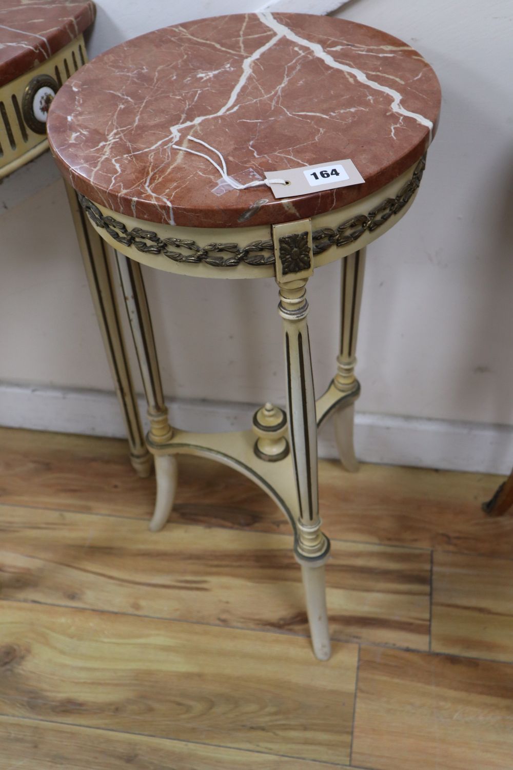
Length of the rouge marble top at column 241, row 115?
About 400 mm

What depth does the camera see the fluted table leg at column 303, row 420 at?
About 1208 mm

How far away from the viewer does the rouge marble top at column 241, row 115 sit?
About 1115 mm

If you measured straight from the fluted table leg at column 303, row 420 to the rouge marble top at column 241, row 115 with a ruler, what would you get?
About 334 mm

